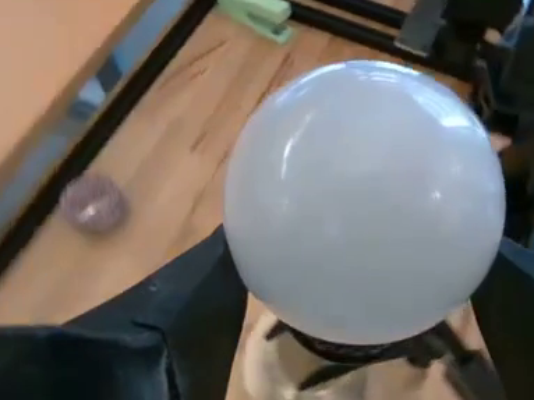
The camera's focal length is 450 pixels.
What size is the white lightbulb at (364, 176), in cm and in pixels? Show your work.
Physical size: about 5.3 cm
Opposite edges: (364, 62), (364, 343)
Size in the image = 343 - 62 = 281 px
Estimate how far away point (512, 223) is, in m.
0.240
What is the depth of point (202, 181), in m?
0.549
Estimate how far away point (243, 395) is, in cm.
43.8
